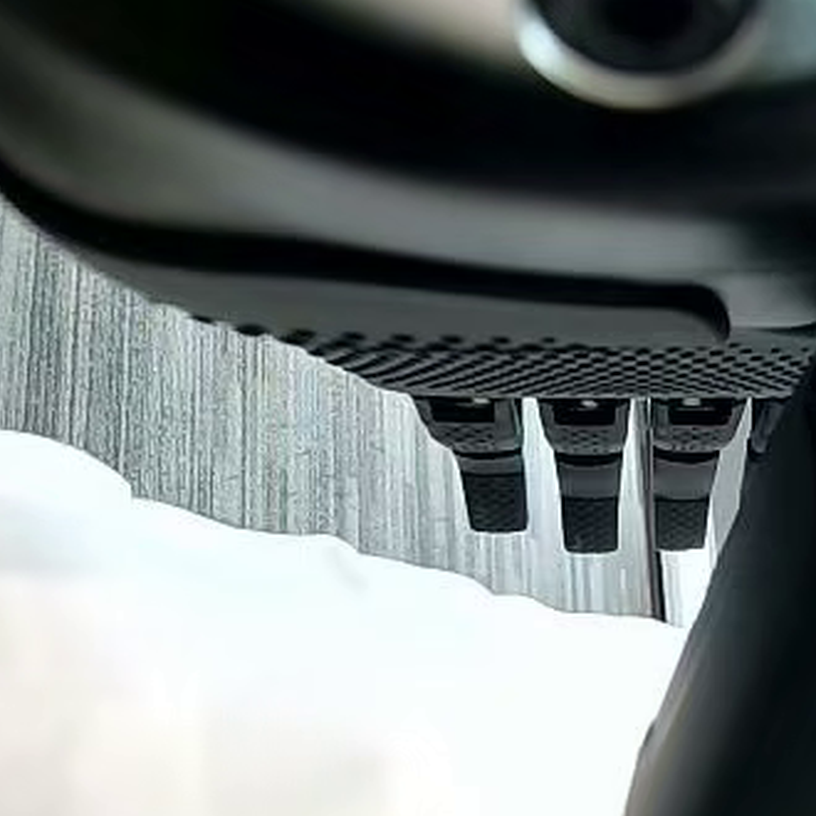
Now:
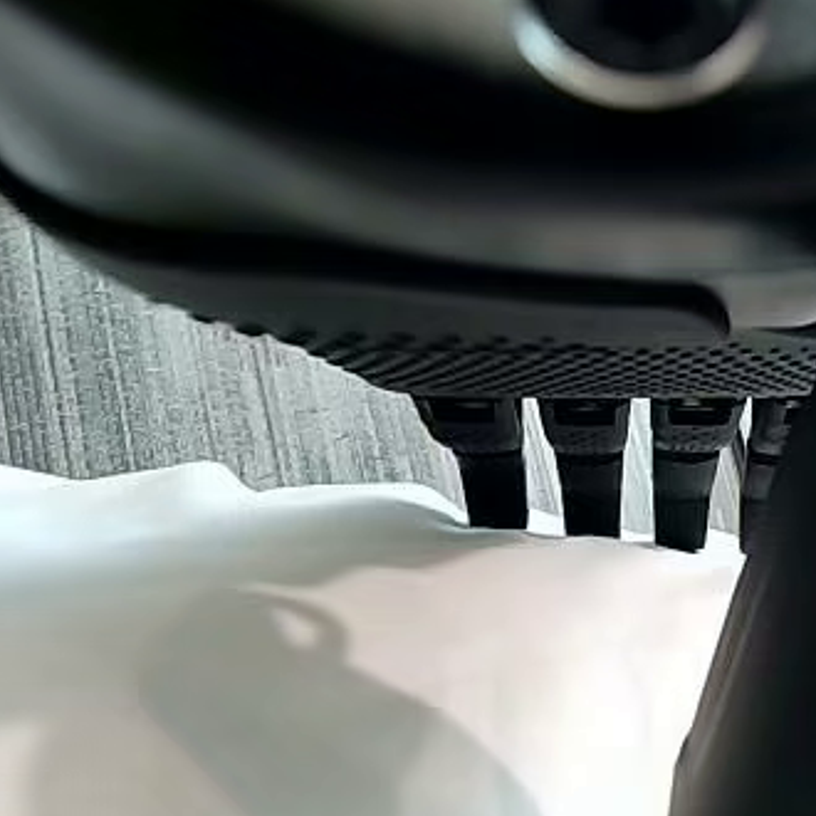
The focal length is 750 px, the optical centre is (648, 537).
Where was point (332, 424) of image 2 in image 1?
[297, 440]
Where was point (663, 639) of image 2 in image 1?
[577, 639]
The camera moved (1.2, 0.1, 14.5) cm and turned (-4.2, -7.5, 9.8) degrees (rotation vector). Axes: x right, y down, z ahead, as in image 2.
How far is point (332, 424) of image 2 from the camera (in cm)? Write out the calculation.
Match in image 1: (297, 440)
Lens distortion: small
Without the rotation = (297, 440) rotated by (4.2, 7.5, -9.8) degrees = (392, 441)
Shift in x = 392 - 332 = 60 px
Pixels from centre = 392 - 648 = -256 px
Depth = (focal length × move right - pixels from centre × move ahead) / shift = (750 × 1.2 - (-256) × 14.5) / 60 = (900 - (-3712)) / 60 = 4612 / 60 = 76.9 cm
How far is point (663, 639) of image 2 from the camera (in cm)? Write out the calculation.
Match in image 1: (577, 639)
Lens distortion: small
Without the rotation = (577, 639) rotated by (4.2, 7.5, -9.8) degrees = (689, 586)
Shift in y = 586 - 639 = -53 px
Pixels from centre = 586 - 537 = 49 px
Depth = (focal length × move down - pixels from centre × move ahead) / shift = (750 × 0.1 - 49 × 14.5) / (-53) = (75 - 710.5) / (-53) = -635.5 / (-53) = 12.0 cm
